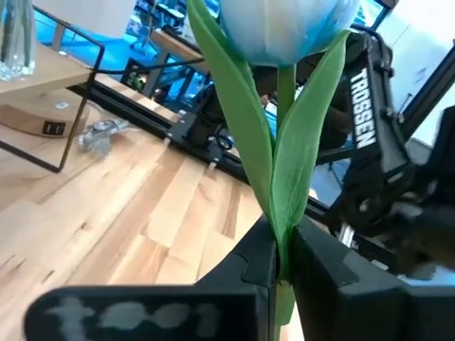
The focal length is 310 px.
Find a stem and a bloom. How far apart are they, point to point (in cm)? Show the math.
Stem: at (285, 88), depth ≈ 8.8 cm
Bloom: at (279, 29), depth ≈ 8.0 cm
Offset in the image plane ≈ 1.3 cm
Depth offset = 8.8 - 8.0 = 0.8 cm
Total distance = √(offset in the image plane² + depth offset²) = √(1.3² + 0.8²) = 1.5 cm
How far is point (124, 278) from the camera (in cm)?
32.8
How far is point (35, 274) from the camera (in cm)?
28.2
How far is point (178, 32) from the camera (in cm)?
210.3
